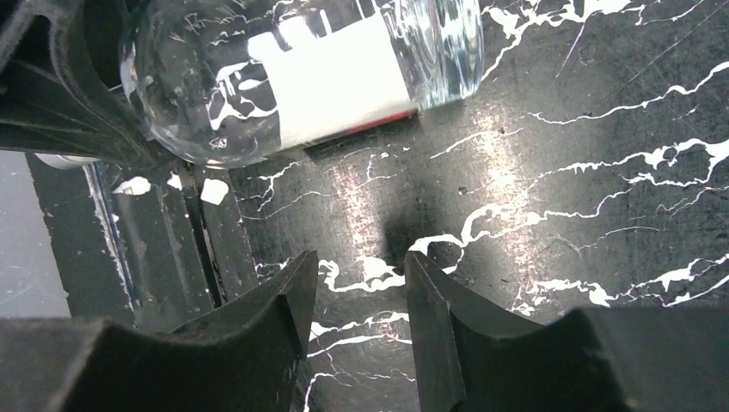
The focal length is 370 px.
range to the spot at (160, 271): 0.266m.
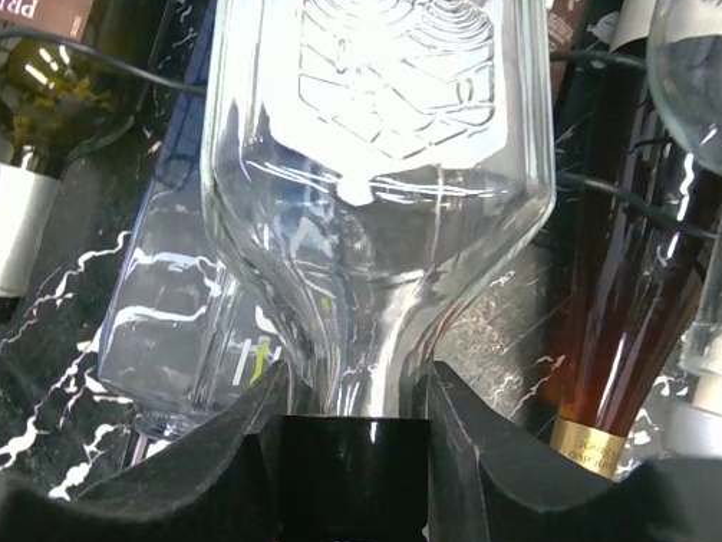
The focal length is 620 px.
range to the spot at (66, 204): 0.330m.
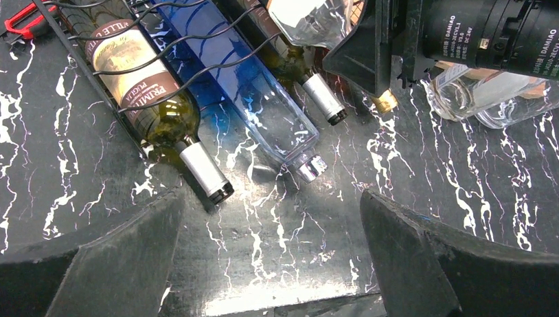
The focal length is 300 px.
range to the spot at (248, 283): 0.359m.
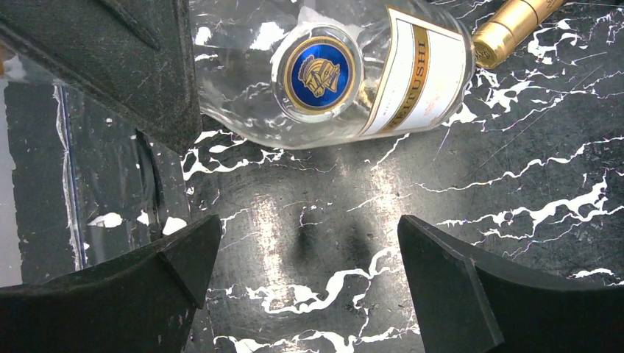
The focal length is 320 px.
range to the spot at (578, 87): 0.256m.
